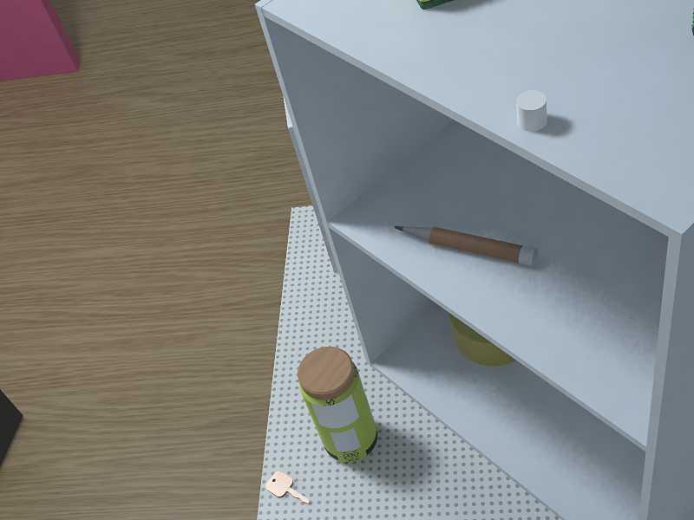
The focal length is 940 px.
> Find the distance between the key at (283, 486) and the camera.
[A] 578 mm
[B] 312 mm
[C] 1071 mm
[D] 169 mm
C
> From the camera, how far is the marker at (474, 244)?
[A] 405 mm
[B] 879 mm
B
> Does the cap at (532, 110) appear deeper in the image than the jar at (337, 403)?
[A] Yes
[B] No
B
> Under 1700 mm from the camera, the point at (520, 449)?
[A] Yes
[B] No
A
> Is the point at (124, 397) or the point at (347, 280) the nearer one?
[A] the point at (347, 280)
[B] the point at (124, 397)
A
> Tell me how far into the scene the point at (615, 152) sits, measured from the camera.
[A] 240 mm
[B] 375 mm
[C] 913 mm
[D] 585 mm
D
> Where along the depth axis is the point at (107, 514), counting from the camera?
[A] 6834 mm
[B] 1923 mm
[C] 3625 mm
B
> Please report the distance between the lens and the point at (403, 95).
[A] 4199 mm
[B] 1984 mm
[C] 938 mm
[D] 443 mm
C
